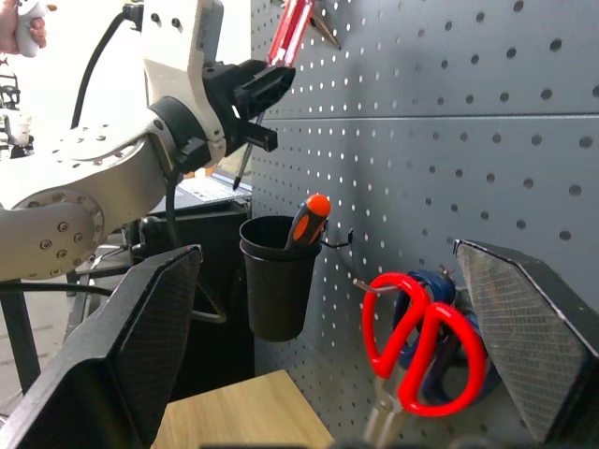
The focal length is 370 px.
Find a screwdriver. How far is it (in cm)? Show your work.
Position in the image: (309, 222)
Edge pixels: (294, 217), (321, 229)
Span in pixels = sqrt((321 - 294)^2 + (229 - 217)^2) = 30 px
Actual span: about 2.7 cm
Distance = focal length * actual span / span in pixels = 370 * 2.7 / 30 = 33.3 cm
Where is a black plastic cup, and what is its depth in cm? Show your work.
Position in the image: (279, 273)
Edge pixels: (247, 282), (311, 274)
Span in pixels = sqrt((311 - 247)^2 + (282 - 274)^2) = 64 px
Actual span: about 6.3 cm
Distance = focal length * actual span / span in pixels = 370 * 6.3 / 64 = 36.4 cm
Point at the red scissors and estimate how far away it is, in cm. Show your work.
Position in the image: (427, 312)
Edge pixels: (409, 276), (439, 416)
Span in pixels = sqrt((439 - 409)^2 + (416 - 276)^2) = 143 px
Actual span: about 8.5 cm
Distance = focal length * actual span / span in pixels = 370 * 8.5 / 143 = 22.0 cm
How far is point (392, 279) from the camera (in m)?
0.237
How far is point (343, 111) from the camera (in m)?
0.370
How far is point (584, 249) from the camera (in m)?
0.184
